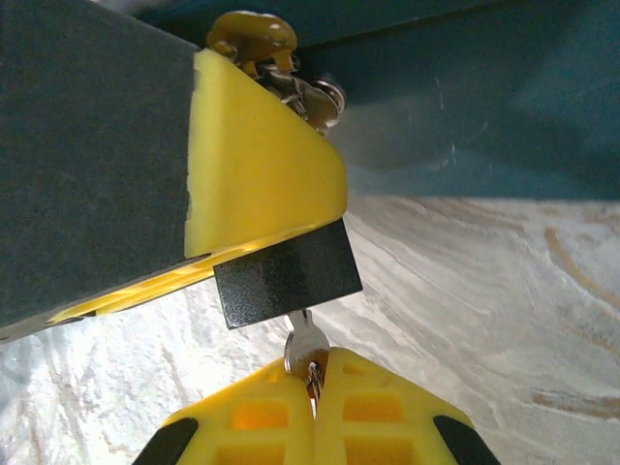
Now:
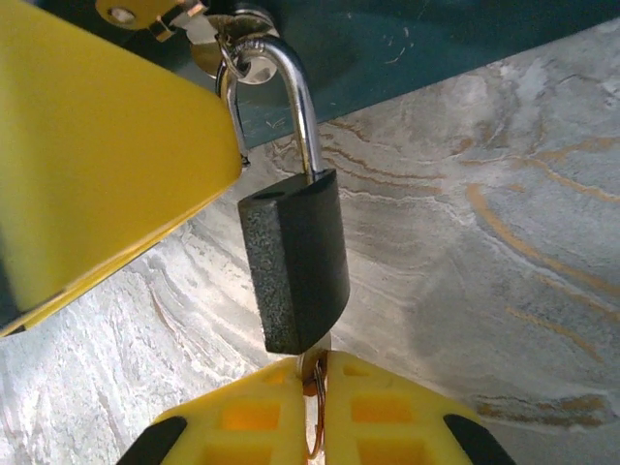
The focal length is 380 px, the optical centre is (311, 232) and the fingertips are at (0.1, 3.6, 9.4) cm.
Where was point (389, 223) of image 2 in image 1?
[475, 247]
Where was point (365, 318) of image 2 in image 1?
[444, 317]
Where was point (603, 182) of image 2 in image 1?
out of view
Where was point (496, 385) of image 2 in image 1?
[551, 381]
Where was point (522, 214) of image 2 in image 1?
[589, 257]
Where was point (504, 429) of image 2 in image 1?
[554, 415]
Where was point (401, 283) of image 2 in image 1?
[479, 294]
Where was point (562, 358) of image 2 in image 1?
[608, 368]
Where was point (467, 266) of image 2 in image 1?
[538, 290]
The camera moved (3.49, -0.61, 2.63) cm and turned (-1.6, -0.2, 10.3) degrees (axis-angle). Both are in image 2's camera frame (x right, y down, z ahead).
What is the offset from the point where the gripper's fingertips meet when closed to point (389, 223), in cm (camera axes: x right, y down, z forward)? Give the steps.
Match in image 1: (475, 247)
Lens distortion: small
With the camera's turn undone = (475, 247) rotated by (1.6, 0.2, -10.3) degrees = (476, 207)
Shift in x = 476 - 389 = 87 px
Pixels from centre = 476 - 311 = 165 px
Depth = (focal length × move right - pixels from centre × move ahead) / shift = (380 × 3.49 - 165 × 2.63) / 87 = (1326.2 - 433.95) / 87 = 892.25 / 87 = 10.3 cm
Right of the camera = (x - centre x) × depth / focal length = (389 - 311) × 10.3 / 380 = 2.1 cm
Down from the camera = (y - centre y) × depth / focal length = (223 - 232) × 10.3 / 380 = -0.2 cm
Offset = (right, down, depth) - fingertips = (2.1, -0.2, 10.3) - (0.1, 3.6, 9.4) = (2.0, -3.8, 0.9) cm
If I closed now, would that point be between the fingertips? no
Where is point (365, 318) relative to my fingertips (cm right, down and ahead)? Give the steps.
Match in image 1: (444, 317)
Lens distortion: small
With the camera's turn undone = (444, 317) rotated by (1.6, 0.2, -10.3) degrees = (457, 281)
Shift in x = 457 - 365 = 92 px
Pixels from centre = 457 - 311 = 146 px
Depth = (focal length × move right - pixels from centre × move ahead) / shift = (380 × 3.49 - 146 × 2.63) / 92 = (1326.2 - 383.98) / 92 = 942.22 / 92 = 10.2 cm
Right of the camera = (x - centre x) × depth / focal length = (365 - 311) × 10.2 / 380 = 1.4 cm
Down from the camera = (y - centre y) × depth / focal length = (318 - 232) × 10.2 / 380 = 2.3 cm
Offset = (right, down, depth) - fingertips = (1.4, 2.3, 10.2) - (0.1, 3.6, 9.4) = (1.3, -1.3, 0.8) cm
If I closed now, would that point be between the fingertips? maybe
